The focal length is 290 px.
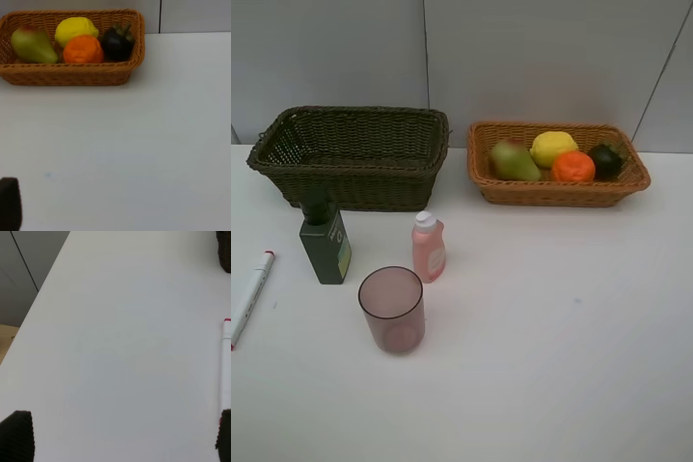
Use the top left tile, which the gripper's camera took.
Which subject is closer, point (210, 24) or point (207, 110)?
point (207, 110)

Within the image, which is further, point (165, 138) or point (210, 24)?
point (210, 24)

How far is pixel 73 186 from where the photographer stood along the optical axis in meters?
0.426

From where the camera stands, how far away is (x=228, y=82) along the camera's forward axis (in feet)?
1.790

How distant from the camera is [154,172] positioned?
42.9cm

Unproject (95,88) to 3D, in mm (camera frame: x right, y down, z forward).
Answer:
(-39, -52, 562)

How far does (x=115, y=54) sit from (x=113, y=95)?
0.080 meters

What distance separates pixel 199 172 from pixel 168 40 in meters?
0.339

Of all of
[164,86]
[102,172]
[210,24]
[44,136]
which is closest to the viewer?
[102,172]

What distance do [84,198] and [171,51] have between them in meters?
0.370

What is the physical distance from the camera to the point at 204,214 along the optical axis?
38.2 cm

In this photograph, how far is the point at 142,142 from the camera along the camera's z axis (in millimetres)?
468

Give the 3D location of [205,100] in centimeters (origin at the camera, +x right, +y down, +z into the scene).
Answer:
(16.2, -2.6, 51.8)

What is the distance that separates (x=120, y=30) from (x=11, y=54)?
0.233 metres

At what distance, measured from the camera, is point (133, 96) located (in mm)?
539

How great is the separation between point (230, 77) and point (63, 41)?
33.5 centimetres

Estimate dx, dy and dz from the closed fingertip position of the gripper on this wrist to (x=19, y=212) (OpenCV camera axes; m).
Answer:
(-0.048, 0.008, 0.000)

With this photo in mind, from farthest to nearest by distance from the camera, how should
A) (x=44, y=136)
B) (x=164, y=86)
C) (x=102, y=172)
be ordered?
(x=164, y=86) > (x=44, y=136) > (x=102, y=172)

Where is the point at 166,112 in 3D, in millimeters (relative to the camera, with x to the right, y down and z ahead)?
(90, -6, 507)

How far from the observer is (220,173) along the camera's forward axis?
0.419 m

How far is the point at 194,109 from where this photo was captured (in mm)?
507

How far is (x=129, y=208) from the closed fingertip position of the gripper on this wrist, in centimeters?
29.3

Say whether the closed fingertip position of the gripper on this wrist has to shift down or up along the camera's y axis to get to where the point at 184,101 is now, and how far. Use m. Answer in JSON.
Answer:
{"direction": "up", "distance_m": 0.057}

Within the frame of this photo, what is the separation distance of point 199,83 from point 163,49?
0.419 ft

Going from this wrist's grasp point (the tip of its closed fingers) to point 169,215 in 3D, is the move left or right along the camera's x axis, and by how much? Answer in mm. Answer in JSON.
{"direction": "right", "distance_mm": 63}

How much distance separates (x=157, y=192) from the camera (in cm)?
40.8
